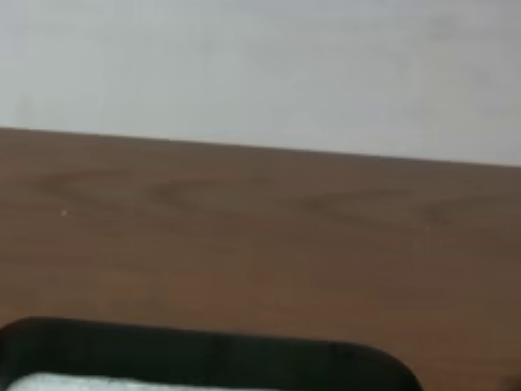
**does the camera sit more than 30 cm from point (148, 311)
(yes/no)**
Yes.

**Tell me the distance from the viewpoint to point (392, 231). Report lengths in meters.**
0.529 m.

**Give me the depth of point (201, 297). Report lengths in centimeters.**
41.1 cm.

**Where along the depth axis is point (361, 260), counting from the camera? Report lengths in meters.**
0.486 m.

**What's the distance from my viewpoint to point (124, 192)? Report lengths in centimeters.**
50.6 cm.

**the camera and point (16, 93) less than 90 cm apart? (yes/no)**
Yes.

